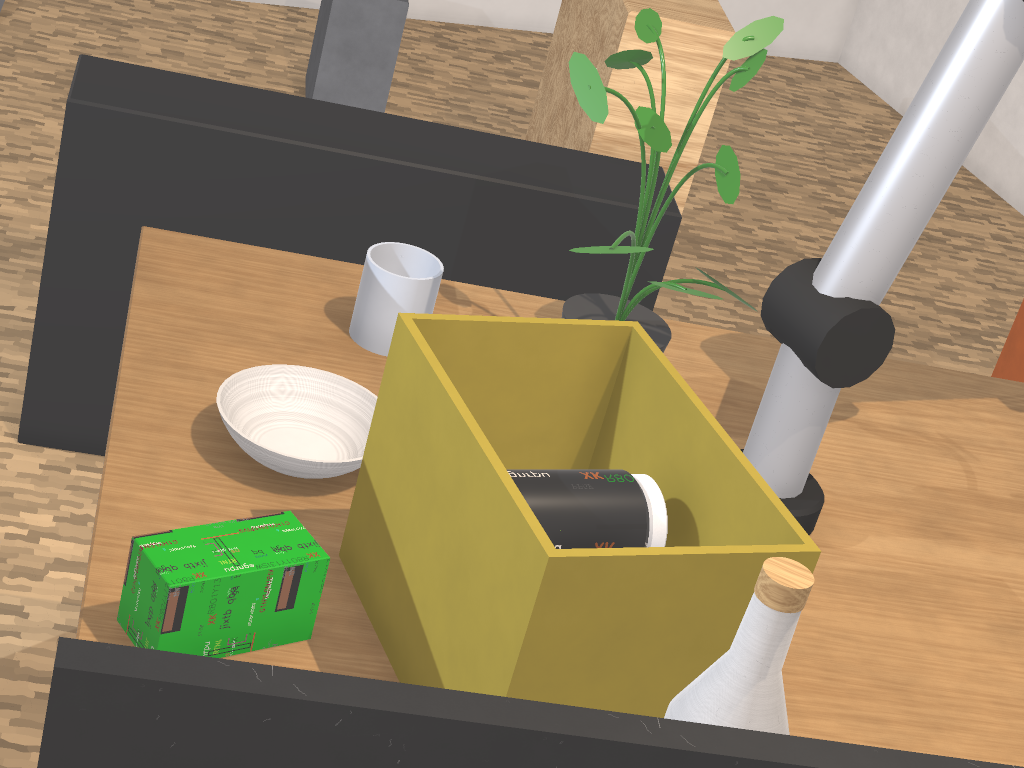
- How much greater is the camera distance to the bowl at (298,419) than to the box at (223,586)? Tell me briefly.
- by 1.1 ft
- From the camera, how far is the spot at pixel (495,66)? Tell me briefly.
- Roughly 15.9 ft.
- Estimate depth: the mug at (393,292). Tell me briefly.
- Depth: 5.9 ft.
